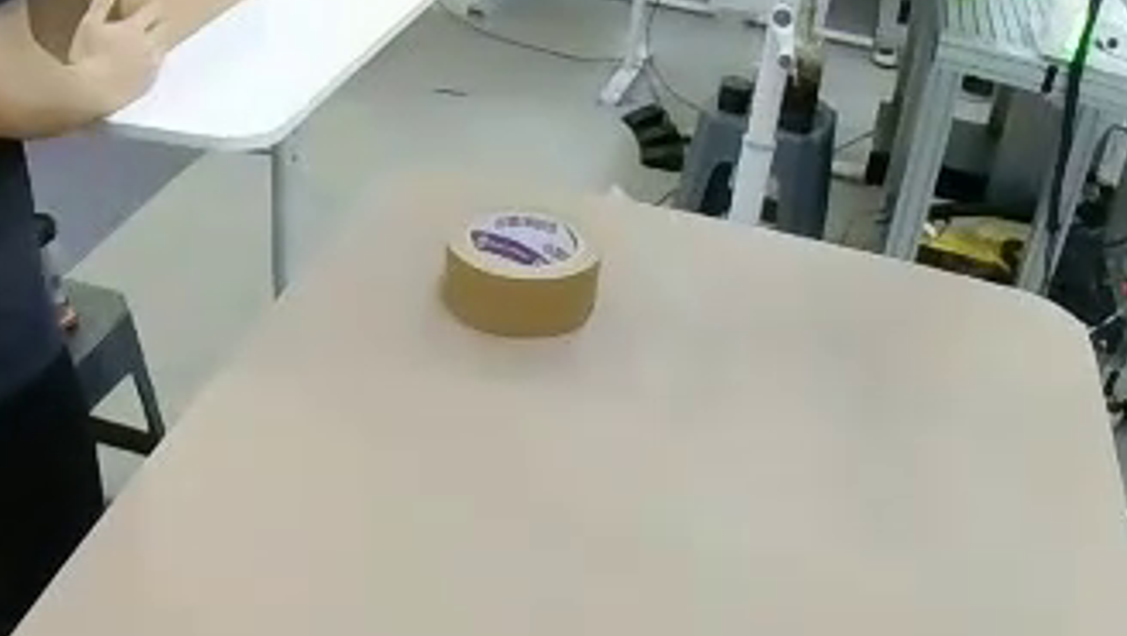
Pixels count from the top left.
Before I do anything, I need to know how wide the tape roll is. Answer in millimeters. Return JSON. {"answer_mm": 106}
